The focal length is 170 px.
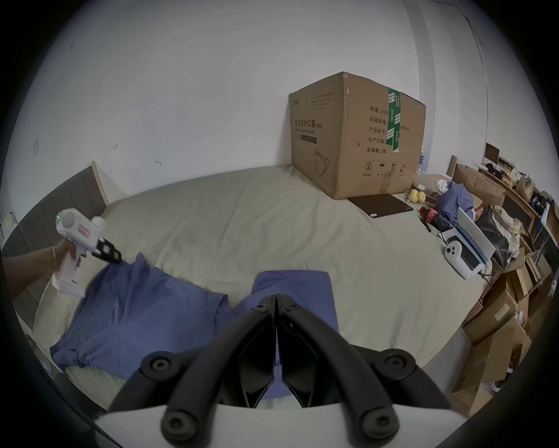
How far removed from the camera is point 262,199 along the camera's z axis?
661mm

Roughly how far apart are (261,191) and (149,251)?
1.664ft

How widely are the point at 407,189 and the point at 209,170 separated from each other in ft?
3.982

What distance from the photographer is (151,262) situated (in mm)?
372

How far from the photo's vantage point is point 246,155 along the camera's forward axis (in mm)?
1028

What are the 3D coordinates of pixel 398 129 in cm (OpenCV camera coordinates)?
(51.1, -40.8, 51.4)

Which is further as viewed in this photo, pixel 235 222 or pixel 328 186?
pixel 328 186

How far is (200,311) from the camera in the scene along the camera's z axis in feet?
0.868

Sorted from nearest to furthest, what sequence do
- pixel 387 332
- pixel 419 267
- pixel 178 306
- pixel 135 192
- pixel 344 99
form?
pixel 387 332 → pixel 178 306 → pixel 419 267 → pixel 344 99 → pixel 135 192

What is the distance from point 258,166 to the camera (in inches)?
43.04

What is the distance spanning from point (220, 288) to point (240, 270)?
0.064 meters

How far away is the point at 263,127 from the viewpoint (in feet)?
3.125

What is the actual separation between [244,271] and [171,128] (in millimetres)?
1031

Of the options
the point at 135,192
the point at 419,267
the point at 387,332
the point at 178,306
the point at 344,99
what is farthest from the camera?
the point at 135,192

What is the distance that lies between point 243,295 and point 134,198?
1.092 m

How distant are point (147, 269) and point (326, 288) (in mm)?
447

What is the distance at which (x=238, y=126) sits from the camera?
911mm

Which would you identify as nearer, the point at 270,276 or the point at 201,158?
the point at 270,276

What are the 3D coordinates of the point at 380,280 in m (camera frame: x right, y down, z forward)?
(0.230, 0.129, 0.321)

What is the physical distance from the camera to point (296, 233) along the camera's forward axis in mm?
472

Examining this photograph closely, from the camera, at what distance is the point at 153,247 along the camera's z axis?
42.4 cm

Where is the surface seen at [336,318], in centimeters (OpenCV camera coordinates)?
(10.5, 17.5, 26.3)

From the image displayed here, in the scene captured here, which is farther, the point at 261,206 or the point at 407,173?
the point at 407,173
